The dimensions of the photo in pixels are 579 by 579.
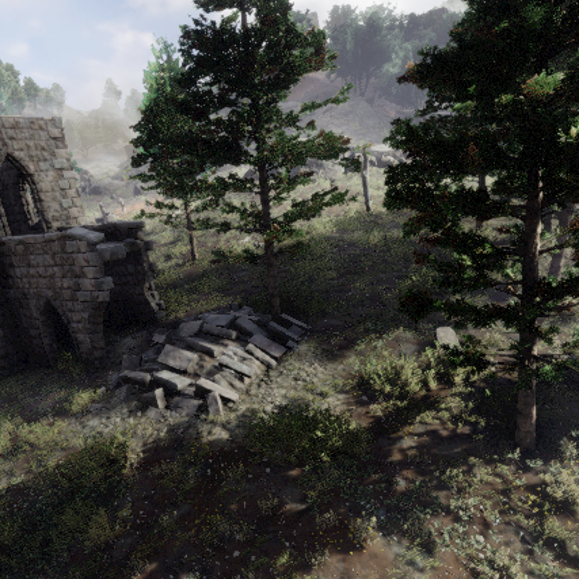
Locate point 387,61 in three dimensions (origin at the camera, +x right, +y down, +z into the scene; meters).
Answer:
(14.73, -34.80, 73.23)

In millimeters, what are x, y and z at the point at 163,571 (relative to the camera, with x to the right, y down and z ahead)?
(-2262, 5062, 7115)

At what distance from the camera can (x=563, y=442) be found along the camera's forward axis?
29.6 feet

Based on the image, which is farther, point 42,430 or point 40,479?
point 42,430

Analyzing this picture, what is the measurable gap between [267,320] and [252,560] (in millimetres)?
9238

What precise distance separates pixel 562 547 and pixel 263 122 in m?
12.8

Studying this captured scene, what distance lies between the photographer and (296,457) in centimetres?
910

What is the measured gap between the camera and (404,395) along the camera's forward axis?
10876 millimetres

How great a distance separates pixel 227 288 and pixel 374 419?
38.1 ft

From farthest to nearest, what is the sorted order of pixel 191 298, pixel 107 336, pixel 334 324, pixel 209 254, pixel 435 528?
1. pixel 209 254
2. pixel 191 298
3. pixel 107 336
4. pixel 334 324
5. pixel 435 528

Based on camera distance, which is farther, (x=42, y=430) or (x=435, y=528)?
(x=42, y=430)

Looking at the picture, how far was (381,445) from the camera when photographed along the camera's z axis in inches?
371

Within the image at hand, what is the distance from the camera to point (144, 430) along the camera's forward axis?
37.6 ft

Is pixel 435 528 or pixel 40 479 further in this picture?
pixel 40 479

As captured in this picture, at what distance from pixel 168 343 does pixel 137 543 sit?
7157 millimetres

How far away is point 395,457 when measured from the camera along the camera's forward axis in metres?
9.00

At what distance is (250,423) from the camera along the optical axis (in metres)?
9.96

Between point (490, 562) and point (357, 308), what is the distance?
10.3m

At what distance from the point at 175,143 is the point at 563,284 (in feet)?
34.7

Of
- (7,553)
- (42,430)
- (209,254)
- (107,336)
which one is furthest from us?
(209,254)

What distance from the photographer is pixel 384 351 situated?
513 inches

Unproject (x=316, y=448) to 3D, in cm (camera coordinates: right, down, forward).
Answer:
(57, 349, 922)

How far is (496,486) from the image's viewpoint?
8178mm
